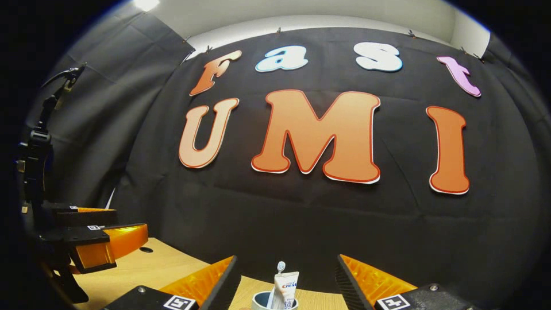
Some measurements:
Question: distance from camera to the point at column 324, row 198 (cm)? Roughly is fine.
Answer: approx. 43 centimetres

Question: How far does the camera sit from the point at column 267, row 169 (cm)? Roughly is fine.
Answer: approx. 51 centimetres

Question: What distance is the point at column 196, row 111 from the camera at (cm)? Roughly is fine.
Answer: approx. 73 centimetres

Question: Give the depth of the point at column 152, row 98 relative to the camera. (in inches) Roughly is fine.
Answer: approx. 31 inches

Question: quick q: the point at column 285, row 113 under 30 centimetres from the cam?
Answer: no

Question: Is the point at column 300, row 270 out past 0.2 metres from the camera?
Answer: yes

